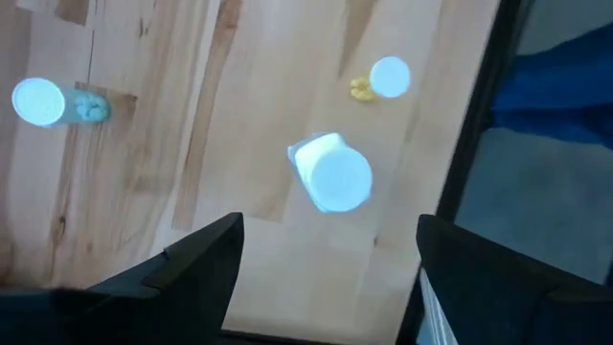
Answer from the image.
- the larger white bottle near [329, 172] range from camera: 175 mm.
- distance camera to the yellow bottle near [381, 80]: 196 mm.
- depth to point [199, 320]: 72 mm.
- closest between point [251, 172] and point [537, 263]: Point [537, 263].
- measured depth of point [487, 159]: 289 mm.
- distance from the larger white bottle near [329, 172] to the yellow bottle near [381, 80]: 71 mm.
